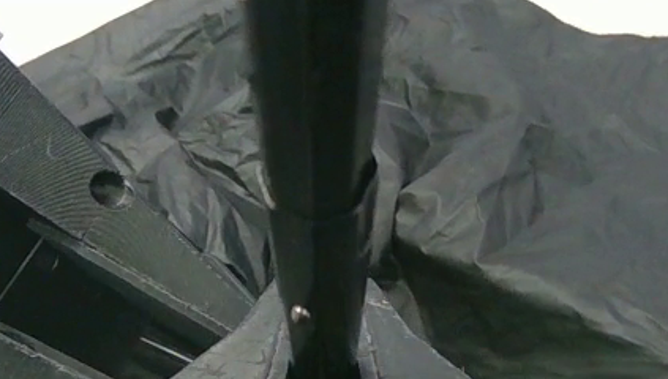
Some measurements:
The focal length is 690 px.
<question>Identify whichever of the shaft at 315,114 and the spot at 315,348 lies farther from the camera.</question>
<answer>spot at 315,348</answer>
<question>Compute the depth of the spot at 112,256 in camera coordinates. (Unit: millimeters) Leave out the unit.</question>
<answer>148</answer>
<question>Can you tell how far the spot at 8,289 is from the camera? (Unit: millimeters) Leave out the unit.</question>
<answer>153</answer>
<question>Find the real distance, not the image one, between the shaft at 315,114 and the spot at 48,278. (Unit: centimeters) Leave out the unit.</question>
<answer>12.6</answer>
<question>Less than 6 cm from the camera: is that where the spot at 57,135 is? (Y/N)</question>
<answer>N.</answer>
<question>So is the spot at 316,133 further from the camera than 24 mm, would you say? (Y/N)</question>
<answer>Y.</answer>
